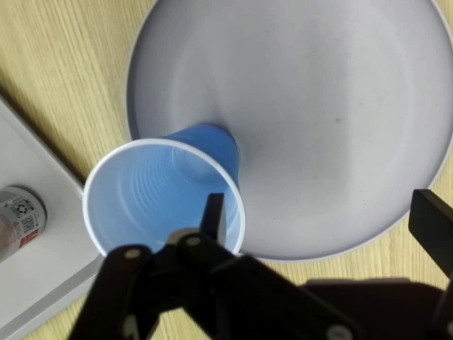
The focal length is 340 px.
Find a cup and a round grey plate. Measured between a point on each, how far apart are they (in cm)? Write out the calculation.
Cup: pixel (154, 178), depth ~ 26.6 cm
Round grey plate: pixel (322, 77), depth ~ 27.8 cm
Difference across the image ~ 15.5 cm
Depth difference = 27.8 - 26.6 = 1.2 cm
Total distance = sqrt(difference across the image**2 + depth difference**2) = sqrt(15.5**2 + 1.2**2) = 15.5 cm
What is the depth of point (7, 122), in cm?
31.0
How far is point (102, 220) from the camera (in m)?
0.206
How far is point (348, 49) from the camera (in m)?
0.270
